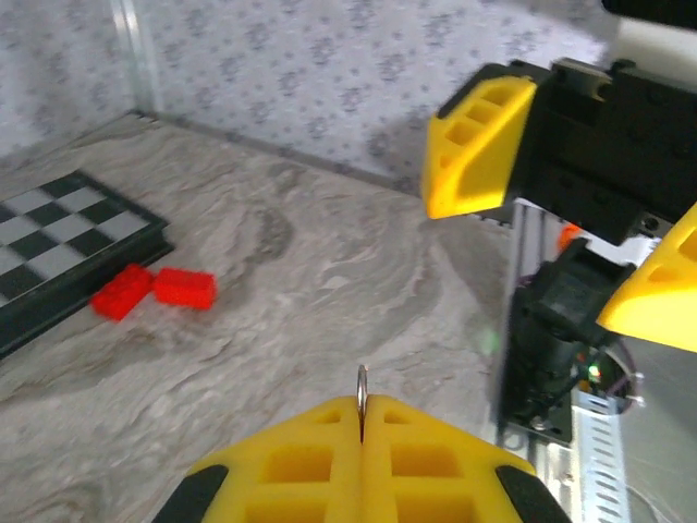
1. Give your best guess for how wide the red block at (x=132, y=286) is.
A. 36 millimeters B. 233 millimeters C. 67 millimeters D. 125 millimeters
A
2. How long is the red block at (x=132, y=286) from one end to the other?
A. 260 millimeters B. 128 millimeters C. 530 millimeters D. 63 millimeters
D
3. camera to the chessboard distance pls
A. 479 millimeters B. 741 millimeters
A
